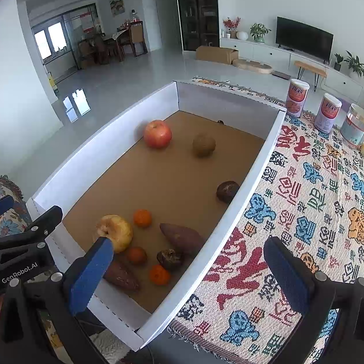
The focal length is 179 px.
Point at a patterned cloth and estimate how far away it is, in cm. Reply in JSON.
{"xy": [329, 219], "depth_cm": 27.8}
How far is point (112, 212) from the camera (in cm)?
32.2
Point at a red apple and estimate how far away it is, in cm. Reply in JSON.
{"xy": [157, 134], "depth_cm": 37.5}
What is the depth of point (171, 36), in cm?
306.7
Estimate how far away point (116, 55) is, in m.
3.05
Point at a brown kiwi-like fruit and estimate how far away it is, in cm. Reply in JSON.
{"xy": [204, 144], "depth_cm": 36.1}
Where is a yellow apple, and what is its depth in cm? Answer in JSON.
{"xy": [114, 232], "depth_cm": 24.8}
